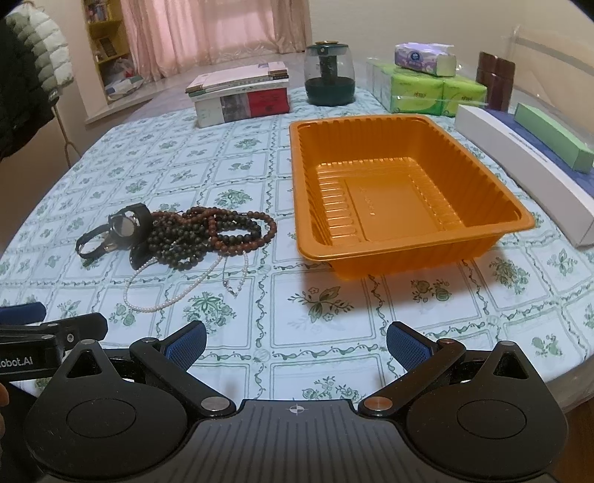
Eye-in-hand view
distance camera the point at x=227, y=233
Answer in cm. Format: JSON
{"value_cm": 30.5}
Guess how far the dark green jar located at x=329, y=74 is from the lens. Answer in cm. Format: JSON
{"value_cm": 53.6}
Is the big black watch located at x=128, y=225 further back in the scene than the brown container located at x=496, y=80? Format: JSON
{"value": false}
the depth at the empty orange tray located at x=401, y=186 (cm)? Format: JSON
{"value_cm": 32.6}
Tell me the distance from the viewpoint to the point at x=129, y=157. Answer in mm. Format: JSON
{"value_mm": 515}
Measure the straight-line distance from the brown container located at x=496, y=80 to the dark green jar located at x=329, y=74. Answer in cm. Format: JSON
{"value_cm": 44.1}
